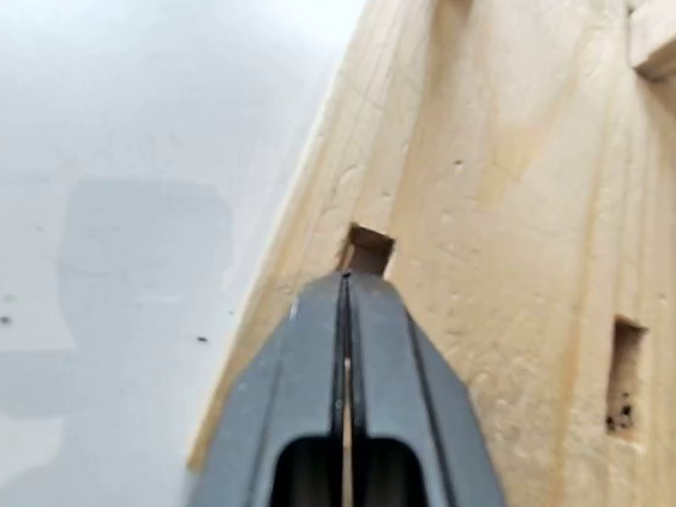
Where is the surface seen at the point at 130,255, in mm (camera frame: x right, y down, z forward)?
(-61, 1, 107)

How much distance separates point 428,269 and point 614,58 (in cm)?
12.1

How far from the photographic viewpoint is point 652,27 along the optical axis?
0.14 meters

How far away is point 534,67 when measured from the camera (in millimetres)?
133

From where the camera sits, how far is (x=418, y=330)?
7.0 centimetres

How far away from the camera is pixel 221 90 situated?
13.0 centimetres

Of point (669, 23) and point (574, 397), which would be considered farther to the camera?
point (669, 23)

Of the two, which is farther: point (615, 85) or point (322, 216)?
point (615, 85)

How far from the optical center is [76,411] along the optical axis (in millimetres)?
92

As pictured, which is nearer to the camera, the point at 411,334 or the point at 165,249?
the point at 411,334

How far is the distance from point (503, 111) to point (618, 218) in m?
0.05

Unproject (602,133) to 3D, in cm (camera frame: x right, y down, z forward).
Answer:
(9.3, -4.2, 13.1)

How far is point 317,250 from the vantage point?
0.10m

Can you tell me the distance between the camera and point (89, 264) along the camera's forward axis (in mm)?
104

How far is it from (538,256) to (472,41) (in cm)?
7.7

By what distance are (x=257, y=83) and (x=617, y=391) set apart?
156 mm

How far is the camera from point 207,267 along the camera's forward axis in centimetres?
11.1

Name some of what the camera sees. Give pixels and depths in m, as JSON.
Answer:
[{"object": "open rectangular notch", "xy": [368, 248], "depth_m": 0.109}]
